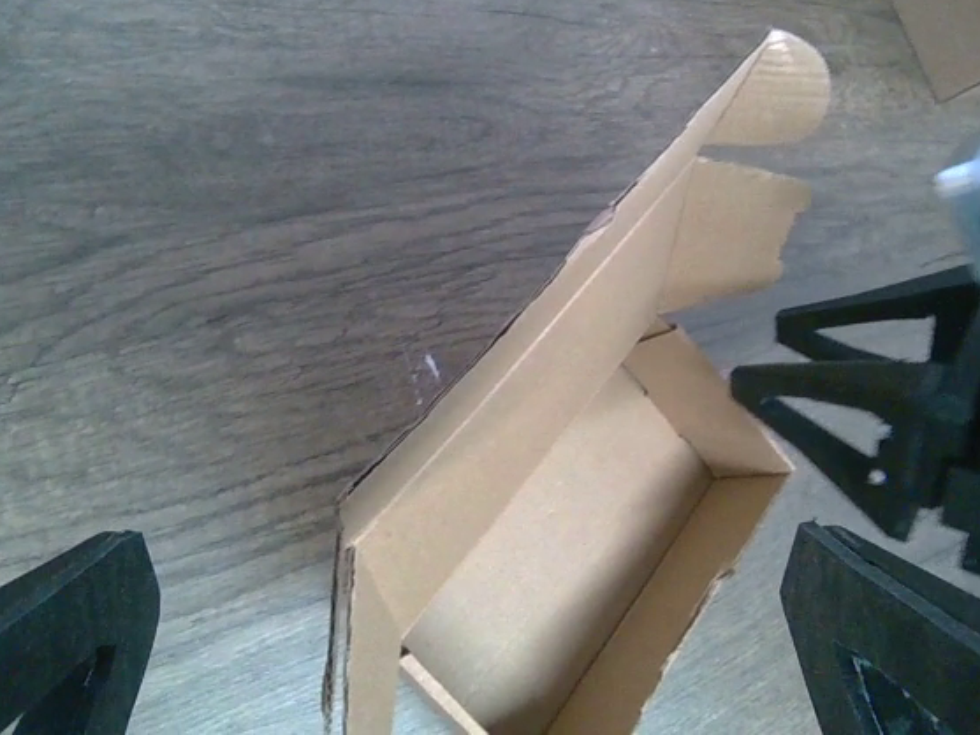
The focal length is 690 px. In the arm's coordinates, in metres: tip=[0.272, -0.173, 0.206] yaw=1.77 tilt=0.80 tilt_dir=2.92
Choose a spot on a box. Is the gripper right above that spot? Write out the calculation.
Box: at (535, 545)
Spot straight below the gripper: (274, 537)
Gap right in the picture ≈ 0.116 m
Gap up in the picture ≈ -0.005 m
Picture right, in the arm's axes = (cos(yaw), sin(yaw)) = (cos(1.77), sin(1.77)) = (-0.198, 0.980)
Picture up, in the arm's axes = (-sin(yaw), cos(yaw)) = (-0.980, -0.198)
Move = gap right × picture right + gap up × picture up = 0.116 × (-0.198, 0.980) + (-0.005) × (-0.980, -0.198) = (-0.018, 0.115) m
Target = tip + move = (0.272, -0.173) + (-0.018, 0.115) = (0.254, -0.058) m
Distance to move = √((-0.018)² + 0.115²) = 0.116 m
Lined up (within 0.02 m)? 0.116 ≥ 0.02, so no
